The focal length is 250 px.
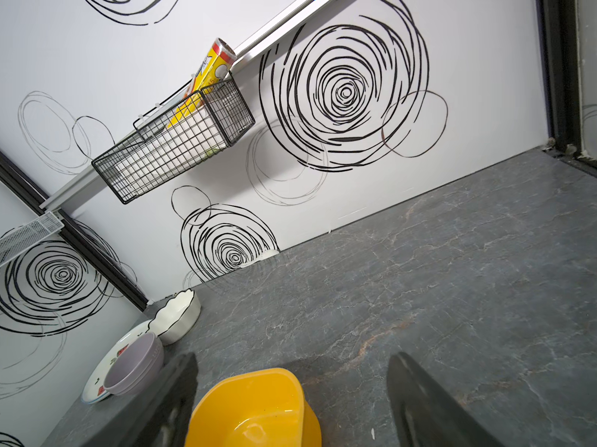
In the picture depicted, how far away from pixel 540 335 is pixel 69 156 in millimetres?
998

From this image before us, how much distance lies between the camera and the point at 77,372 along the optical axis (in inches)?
27.30

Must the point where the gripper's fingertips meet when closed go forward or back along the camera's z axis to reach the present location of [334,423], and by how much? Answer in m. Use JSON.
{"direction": "forward", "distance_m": 0.184}

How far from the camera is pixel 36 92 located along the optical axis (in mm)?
595

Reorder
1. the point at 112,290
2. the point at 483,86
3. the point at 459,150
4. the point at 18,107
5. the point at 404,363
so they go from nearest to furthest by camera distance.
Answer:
the point at 404,363 → the point at 483,86 → the point at 459,150 → the point at 18,107 → the point at 112,290

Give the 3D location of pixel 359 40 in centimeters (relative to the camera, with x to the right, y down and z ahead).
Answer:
(11.0, -31.1, 45.7)

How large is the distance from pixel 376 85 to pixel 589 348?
1.471 feet

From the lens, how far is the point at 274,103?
1.745 ft

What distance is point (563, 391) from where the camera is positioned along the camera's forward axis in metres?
0.21

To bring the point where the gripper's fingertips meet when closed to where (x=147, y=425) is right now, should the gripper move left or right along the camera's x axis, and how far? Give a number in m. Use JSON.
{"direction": "left", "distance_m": 0.037}

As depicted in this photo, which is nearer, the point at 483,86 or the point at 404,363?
the point at 404,363

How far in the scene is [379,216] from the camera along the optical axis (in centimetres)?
54.6

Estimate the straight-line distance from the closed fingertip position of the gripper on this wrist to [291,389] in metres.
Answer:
0.22

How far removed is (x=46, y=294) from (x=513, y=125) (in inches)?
47.05

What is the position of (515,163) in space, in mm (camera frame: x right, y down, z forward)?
(380, -98, 450)

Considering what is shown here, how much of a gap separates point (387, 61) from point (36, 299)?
40.62 inches

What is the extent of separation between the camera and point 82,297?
764mm

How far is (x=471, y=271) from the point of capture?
0.34 m

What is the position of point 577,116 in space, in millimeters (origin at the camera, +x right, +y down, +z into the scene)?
(465, -168, 430)

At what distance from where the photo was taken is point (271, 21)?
438mm

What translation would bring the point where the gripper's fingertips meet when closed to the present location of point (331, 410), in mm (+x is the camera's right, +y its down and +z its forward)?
(40, 152, 197)

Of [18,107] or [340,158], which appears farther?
[18,107]

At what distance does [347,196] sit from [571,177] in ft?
1.17

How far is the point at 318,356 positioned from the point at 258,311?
192mm

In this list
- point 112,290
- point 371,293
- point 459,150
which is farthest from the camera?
point 112,290

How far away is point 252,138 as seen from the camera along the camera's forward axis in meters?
0.58

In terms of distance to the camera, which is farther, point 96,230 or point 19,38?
point 96,230
